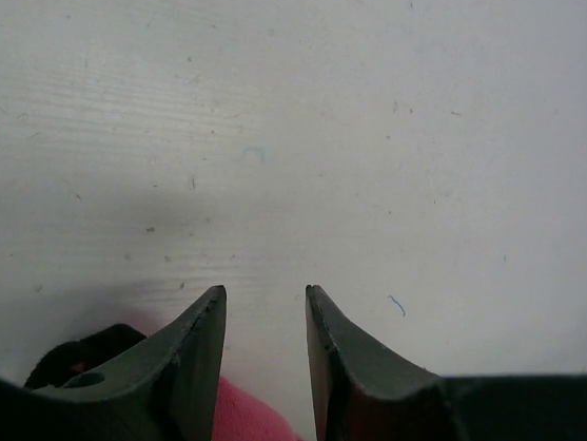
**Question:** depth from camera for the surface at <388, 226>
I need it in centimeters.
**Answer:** Approx. 27.3 cm.

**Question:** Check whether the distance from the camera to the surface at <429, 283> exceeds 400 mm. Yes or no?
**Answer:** No.

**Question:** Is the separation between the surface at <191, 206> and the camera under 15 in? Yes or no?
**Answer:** Yes.

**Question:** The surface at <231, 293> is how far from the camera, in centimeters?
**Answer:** Approx. 21.4 cm.

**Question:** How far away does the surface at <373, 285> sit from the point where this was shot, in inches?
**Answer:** Approx. 10.7 in.

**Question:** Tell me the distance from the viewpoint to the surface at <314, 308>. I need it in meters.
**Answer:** Approx. 0.118 m.

